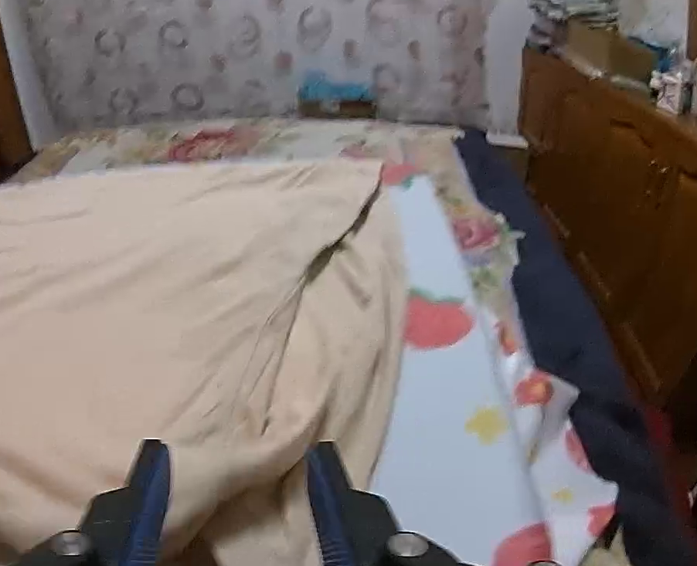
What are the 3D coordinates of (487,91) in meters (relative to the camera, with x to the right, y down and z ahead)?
(0.683, -0.886, 2.043)

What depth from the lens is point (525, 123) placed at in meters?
2.01

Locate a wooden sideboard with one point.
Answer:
(667, 210)

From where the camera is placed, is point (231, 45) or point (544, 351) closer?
point (544, 351)

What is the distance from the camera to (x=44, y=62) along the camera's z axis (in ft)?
5.91

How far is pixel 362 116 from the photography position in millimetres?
1871

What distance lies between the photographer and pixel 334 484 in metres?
0.10

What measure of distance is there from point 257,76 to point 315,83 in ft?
0.86

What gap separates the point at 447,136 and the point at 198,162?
765mm

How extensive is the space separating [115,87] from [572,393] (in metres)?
2.21

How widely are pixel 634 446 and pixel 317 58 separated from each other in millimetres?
1921

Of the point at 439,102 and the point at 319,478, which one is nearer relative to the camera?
the point at 319,478

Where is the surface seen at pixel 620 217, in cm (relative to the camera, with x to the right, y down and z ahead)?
(86.2, -21.9, 130.9)

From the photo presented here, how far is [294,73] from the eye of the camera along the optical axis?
1980mm

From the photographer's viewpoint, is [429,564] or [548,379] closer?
[429,564]

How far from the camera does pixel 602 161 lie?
139.8 cm

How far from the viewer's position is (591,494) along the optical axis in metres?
0.44

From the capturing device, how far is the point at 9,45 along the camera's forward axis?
5.339 ft
